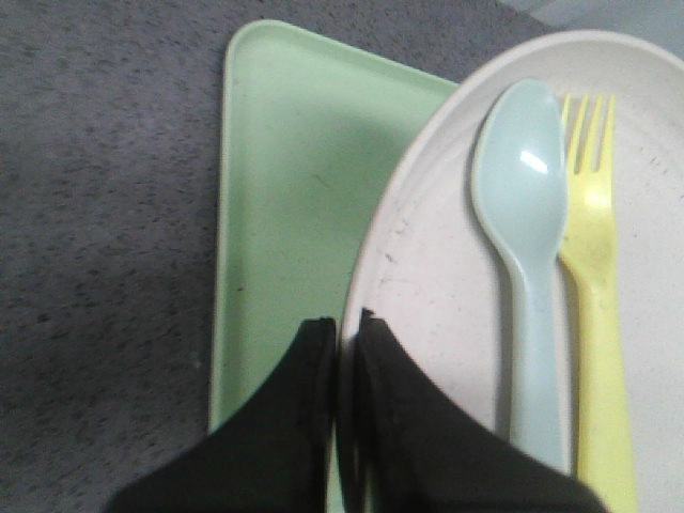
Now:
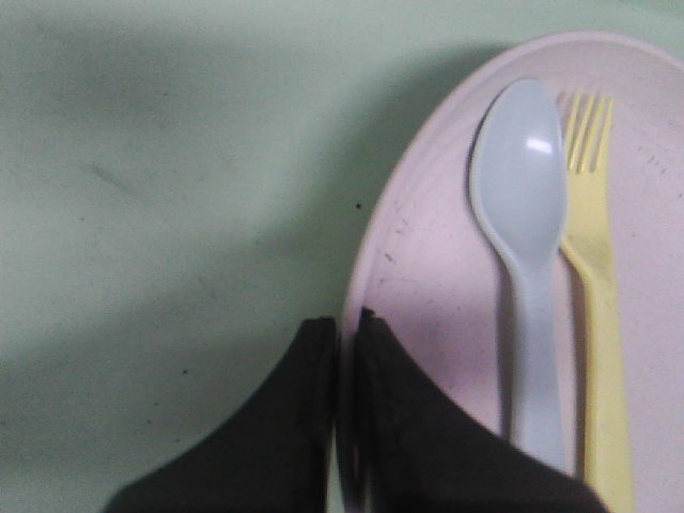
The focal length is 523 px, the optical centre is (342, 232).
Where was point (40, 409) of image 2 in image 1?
[291, 275]
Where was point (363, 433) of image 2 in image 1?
on the gripper
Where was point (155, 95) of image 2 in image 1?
[329, 152]
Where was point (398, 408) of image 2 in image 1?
on the gripper
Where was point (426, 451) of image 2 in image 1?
on the gripper
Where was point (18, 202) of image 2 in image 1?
[284, 189]
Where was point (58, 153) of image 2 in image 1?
[296, 171]
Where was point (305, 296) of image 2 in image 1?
hidden
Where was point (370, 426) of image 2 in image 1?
on the gripper
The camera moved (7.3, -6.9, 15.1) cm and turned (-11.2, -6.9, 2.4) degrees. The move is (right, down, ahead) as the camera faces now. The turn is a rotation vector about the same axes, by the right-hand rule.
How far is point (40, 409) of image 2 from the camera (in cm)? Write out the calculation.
Same point in image 1: (291, 275)
Lens distortion: small
Without the rotation = (291, 275) rotated by (11.2, 6.9, -2.4) degrees = (354, 173)
Disparity in x = 354 - 40 = 314 px
Pixels from centre = 354 - 342 = 12 px
Depth = (focal length × move right - pixels from centre × move ahead) / disparity = (523 × 7.3 - 12 × 15.1) / 314 = (3817.9 - 181.2) / 314 = 3636.7 / 314 = 11.6 cm
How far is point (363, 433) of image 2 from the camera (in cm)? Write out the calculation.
Same point in image 1: it moves with the camera, so can't triangulate
Estimated depth ≈ 9.7 cm
